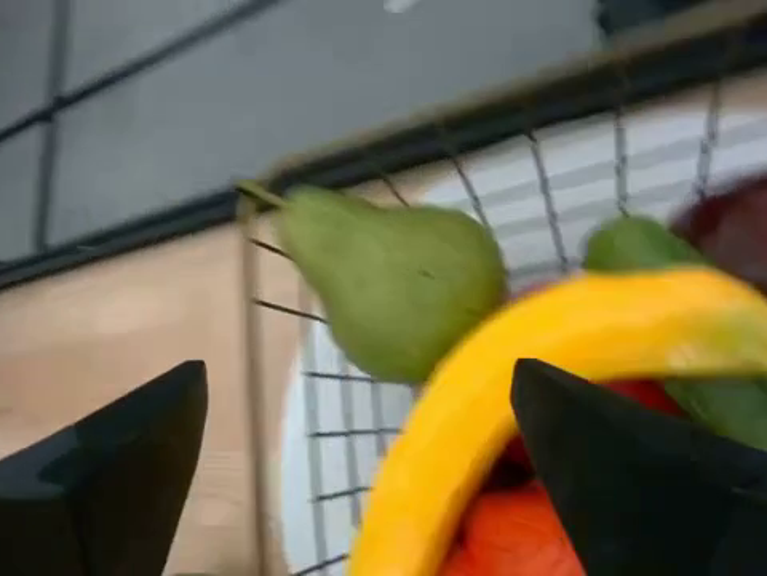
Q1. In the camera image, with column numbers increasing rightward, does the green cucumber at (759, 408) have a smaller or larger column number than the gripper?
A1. larger

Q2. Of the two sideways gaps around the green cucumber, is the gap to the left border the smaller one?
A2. no

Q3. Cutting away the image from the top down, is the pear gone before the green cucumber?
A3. yes

